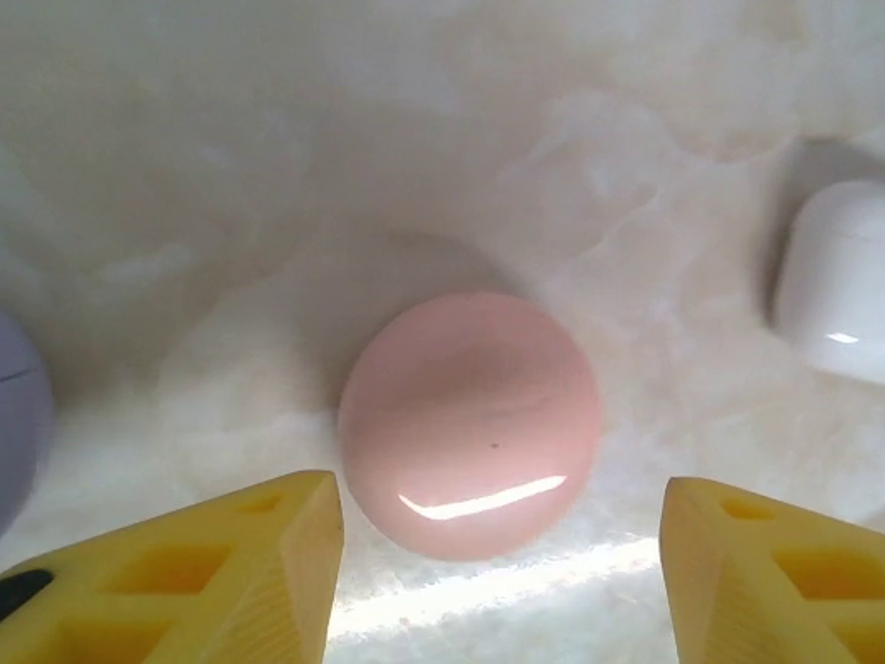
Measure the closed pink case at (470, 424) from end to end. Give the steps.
True size ≈ 4.9 cm
Opposite edges: (470, 293), (470, 560)
Apparent size = 560 - 293 = 267 px
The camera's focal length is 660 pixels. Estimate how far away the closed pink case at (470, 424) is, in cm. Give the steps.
Depth = focal length · true size / apparent size = 660 · 4.9 / 267 = 12.1 cm
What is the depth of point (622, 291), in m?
0.145
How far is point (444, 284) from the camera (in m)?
0.131
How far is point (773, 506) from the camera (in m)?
0.077
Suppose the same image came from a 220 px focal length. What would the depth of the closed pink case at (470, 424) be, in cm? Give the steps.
Depth = focal length · true size / apparent size = 220 · 4.9 / 267 = 4.0 cm
